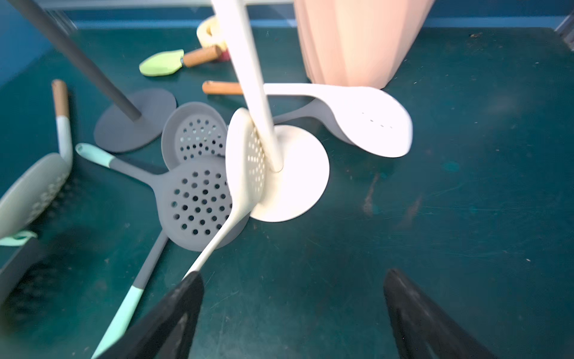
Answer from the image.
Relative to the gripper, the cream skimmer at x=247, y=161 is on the left.
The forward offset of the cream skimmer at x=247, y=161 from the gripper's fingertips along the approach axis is 12cm.
